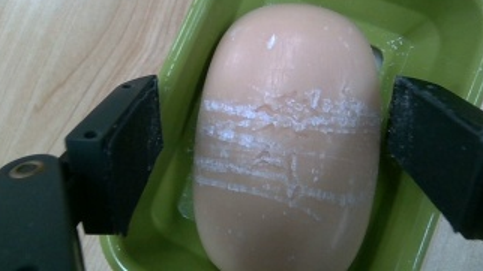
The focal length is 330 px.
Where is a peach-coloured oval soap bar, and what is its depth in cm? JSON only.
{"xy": [287, 162], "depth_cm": 8.3}
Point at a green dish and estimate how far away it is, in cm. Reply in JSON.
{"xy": [423, 5], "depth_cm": 11.0}
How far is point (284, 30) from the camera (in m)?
0.090
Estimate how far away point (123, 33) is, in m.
0.145
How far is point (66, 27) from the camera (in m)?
0.149
